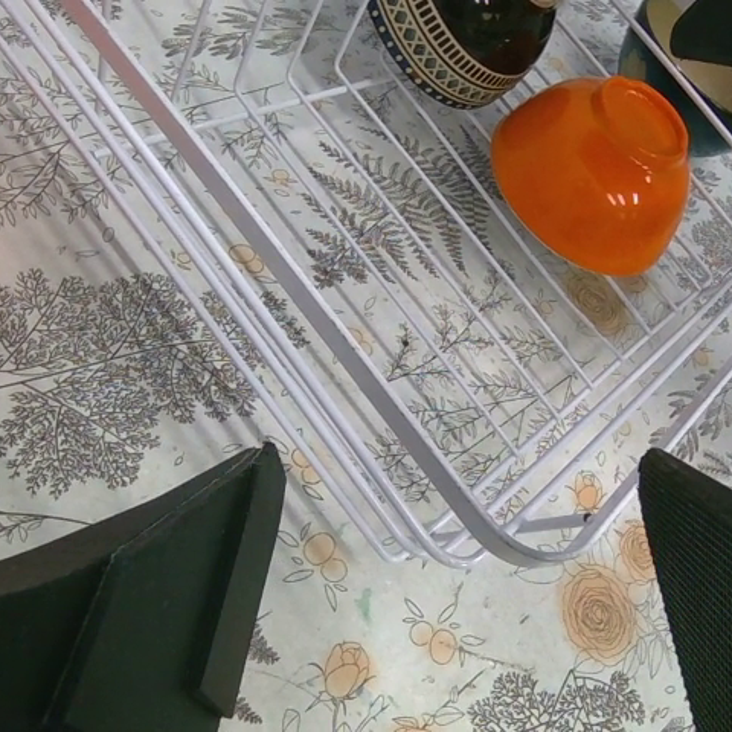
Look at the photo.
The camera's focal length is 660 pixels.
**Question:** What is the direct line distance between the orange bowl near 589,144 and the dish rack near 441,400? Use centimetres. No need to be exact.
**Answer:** 14 cm

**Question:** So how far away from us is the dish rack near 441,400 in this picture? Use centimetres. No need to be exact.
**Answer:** 30 cm

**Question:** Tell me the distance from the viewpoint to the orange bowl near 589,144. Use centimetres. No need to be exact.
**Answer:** 32 cm

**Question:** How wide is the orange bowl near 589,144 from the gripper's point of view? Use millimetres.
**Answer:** 102 mm

